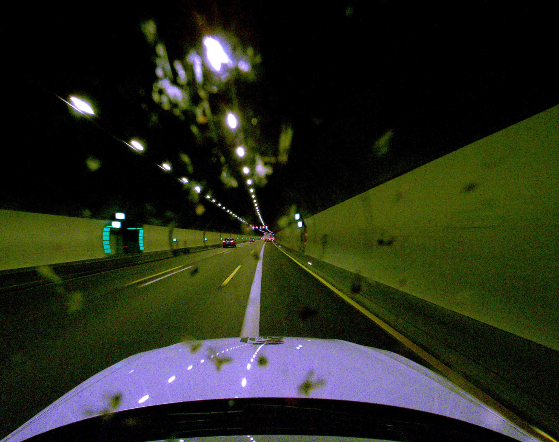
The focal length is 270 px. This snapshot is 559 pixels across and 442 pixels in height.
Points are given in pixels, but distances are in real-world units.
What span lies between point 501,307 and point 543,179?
1.86 metres

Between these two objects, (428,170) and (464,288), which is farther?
(428,170)

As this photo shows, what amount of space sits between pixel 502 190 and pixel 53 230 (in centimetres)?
2058

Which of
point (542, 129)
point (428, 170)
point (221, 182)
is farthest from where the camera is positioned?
point (221, 182)

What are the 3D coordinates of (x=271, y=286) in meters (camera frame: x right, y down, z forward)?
(-0.27, 2.00, 8.17)

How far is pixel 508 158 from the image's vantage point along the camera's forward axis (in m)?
4.36

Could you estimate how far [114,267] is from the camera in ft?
37.9

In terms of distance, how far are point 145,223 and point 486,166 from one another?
95.5 feet

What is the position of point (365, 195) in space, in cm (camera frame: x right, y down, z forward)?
(301, -86, 984)

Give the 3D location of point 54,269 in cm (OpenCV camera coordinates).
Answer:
(-811, 171, 885)

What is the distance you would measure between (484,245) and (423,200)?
6.47 ft

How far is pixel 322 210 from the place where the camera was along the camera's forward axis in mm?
16435

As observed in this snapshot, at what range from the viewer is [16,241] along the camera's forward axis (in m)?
12.8

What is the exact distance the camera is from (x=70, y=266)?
9.67 metres

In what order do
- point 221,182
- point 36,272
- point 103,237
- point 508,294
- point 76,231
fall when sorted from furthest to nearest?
point 221,182 > point 103,237 > point 76,231 > point 36,272 > point 508,294

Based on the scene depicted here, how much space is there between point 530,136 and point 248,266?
461 inches

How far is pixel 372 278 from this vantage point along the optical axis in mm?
8764

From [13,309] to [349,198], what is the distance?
35.4ft

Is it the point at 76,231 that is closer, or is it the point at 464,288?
the point at 464,288

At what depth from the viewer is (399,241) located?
25.2ft

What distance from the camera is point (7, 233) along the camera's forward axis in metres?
12.4

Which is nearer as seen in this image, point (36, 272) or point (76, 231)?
point (36, 272)

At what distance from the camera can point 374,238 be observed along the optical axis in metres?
9.32
